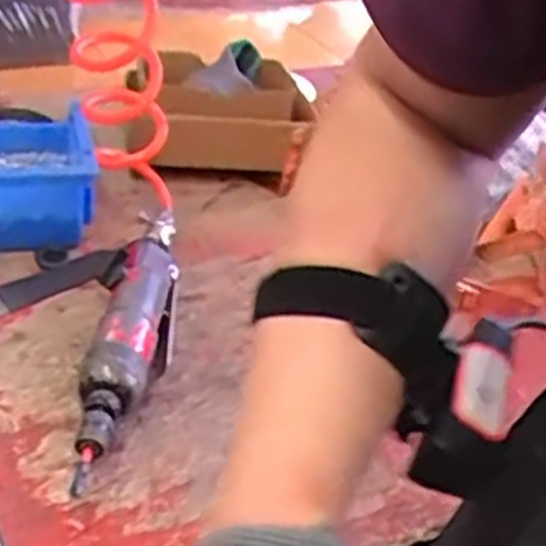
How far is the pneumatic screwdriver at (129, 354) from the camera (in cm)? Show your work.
Edge pixels: (154, 222), (79, 496)
True size across the line of sight ≈ 18.9 cm
Size in pixels = √((154 - 79)² + (496 - 222)²) = 284 px
Focal length ≈ 930 px
Distance = focal length × true size / size in pixels = 930 × 18.9 / 284 = 61.9 cm
